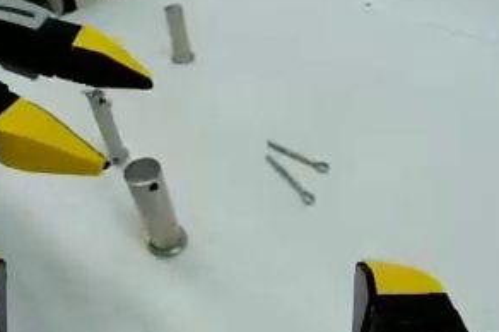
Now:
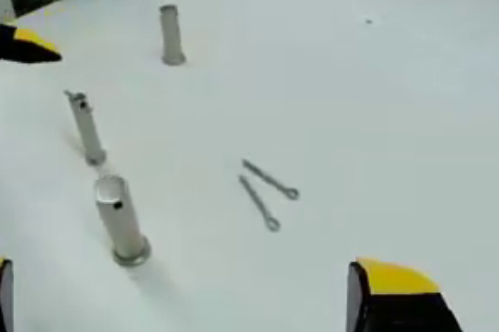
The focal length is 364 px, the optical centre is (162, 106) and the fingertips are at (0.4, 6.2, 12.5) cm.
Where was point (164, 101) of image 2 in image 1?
[180, 96]
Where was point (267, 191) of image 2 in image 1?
[296, 168]
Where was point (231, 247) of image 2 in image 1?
[268, 225]
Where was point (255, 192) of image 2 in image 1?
[284, 169]
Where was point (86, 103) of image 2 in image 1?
[104, 99]
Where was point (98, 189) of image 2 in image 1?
[129, 175]
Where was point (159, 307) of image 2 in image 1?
[199, 295]
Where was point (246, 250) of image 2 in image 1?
[283, 226]
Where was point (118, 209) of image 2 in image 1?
[154, 192]
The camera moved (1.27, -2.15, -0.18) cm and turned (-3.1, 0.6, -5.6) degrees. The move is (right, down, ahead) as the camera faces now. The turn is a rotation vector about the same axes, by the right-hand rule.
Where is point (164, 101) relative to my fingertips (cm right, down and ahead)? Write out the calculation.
Match in image 1: (180, 96)
Lens distortion: small
Without the rotation = (180, 96) rotated by (3.1, -0.6, 5.6) degrees = (178, 78)
Disparity in y = 78 - 101 = -23 px
Pixels from centre = 78 - 106 = -28 px
Depth = (focal length * move down - pixels from centre * move ahead) / disparity = (364 * (-2.15) - (-28) * (-0.18)) / (-23) = (-782.6 - 5.04) / (-23) = -787.64 / (-23) = 34.2 cm
Right of the camera = (x - centre x) * depth / focal length = (164 - 162) * 34.2 / 364 = 0.2 cm
Down from the camera = (y - centre y) * depth / focal length = (101 - 106) * 34.2 / 364 = -0.5 cm
From the fingertips = (right, down, depth) - fingertips = (0.2, -0.5, 34.2) - (0.4, 6.2, 12.5) = (-0.2, -6.7, 21.7) cm
Between the fingers? no
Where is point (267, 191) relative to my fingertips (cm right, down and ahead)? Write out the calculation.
Match in image 1: (296, 168)
Lens distortion: small
Without the rotation = (296, 168) rotated by (3.1, -0.6, 5.6) degrees = (285, 160)
Disparity in y = 160 - 191 = -31 px
Pixels from centre = 160 - 106 = 54 px
Depth = (focal length * move down - pixels from centre * move ahead) / disparity = (364 * (-2.15) - 54 * (-0.18)) / (-31) = (-782.6 - (-9.72)) / (-31) = -772.88 / (-31) = 24.9 cm
Right of the camera: about 7.6 cm
Down from the camera: about 6.1 cm
From the fingertips = (right, down, depth) - fingertips = (7.6, 6.1, 24.9) - (0.4, 6.2, 12.5) = (7.2, -0.1, 12.4) cm
Between the fingers? no
